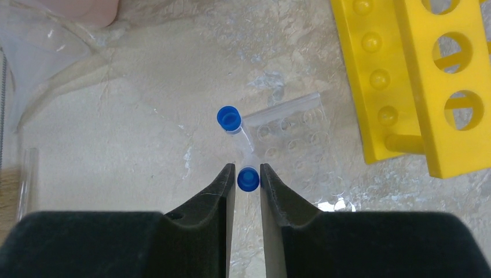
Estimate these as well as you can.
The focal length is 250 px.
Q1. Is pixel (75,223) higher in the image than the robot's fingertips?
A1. No.

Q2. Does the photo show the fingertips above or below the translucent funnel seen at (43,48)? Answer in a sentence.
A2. The fingertips appear below the translucent funnel seen at (43,48) in the photo.

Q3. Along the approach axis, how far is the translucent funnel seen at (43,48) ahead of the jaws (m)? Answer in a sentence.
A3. The remaining forward travel before the fingers are even with the translucent funnel seen at (43,48) is 0.122 m.

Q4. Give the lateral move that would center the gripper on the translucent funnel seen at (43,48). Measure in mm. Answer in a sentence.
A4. The TCP must translate sideways to align with the translucent funnel seen at (43,48), by 183 mm left.

